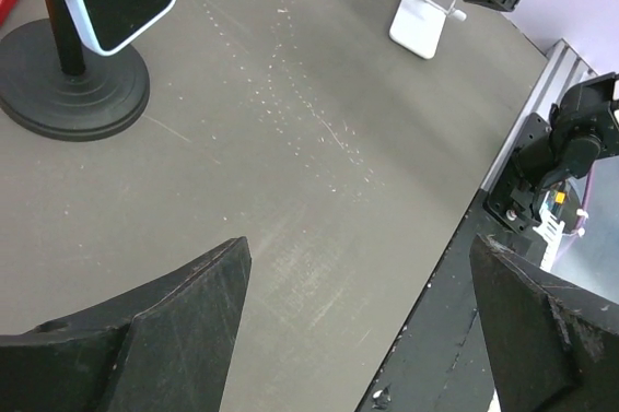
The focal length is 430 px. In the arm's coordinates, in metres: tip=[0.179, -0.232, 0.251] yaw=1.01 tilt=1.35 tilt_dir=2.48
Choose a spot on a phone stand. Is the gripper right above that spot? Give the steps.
Phone stand: at (67, 93)
Where the gripper would land: (240, 333)
Gap right in the image ~ -0.162 m
Gap up in the image ~ 0.168 m
Image right, in the arm's axes = (cos(yaw), sin(yaw)) = (cos(1.01), sin(1.01)) = (0.532, 0.847)
Image up, in the arm's axes = (-sin(yaw), cos(yaw)) = (-0.847, 0.532)
Move = gap right * image right + gap up * image up = -0.162 * (0.532, 0.847) + 0.168 * (-0.847, 0.532) = (-0.228, -0.048) m
Goal = tip + move = (0.179, -0.232) + (-0.228, -0.048) = (-0.049, -0.280) m
Length of the move = sqrt((-0.228)**2 + (-0.048)**2) = 0.233 m
Lined up (within 0.02 m)? 0.233 >= 0.02, so no
